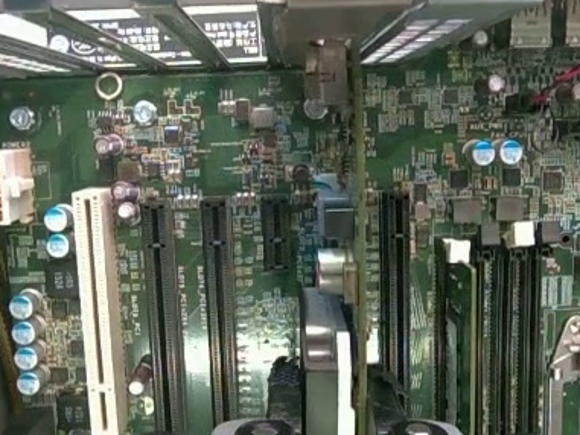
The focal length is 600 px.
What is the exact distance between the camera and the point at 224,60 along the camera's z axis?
0.187 m

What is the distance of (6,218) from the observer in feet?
0.612

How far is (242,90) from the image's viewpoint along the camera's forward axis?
0.670 feet

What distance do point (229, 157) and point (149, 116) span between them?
3.0cm

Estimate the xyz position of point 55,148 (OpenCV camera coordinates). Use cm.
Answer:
(-8.0, -2.4, 20.5)

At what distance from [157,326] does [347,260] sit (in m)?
0.094

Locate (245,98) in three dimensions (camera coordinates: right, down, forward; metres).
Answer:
(-0.015, -0.041, 0.204)

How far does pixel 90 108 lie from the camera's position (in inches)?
8.03

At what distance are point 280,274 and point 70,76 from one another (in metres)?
0.099

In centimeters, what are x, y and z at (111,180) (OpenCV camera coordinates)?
(-6.1, -1.3, 20.7)

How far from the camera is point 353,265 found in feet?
0.487

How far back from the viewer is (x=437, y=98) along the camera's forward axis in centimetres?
20.5

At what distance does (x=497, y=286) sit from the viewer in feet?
0.696

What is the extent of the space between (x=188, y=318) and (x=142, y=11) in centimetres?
13.5

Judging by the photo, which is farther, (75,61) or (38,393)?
(38,393)

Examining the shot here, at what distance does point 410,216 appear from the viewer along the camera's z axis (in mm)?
210

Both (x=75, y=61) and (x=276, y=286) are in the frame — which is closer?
(x=75, y=61)

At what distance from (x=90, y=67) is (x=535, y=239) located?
15.4 cm

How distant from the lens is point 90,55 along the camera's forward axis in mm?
165

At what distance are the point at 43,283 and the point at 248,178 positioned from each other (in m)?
0.081
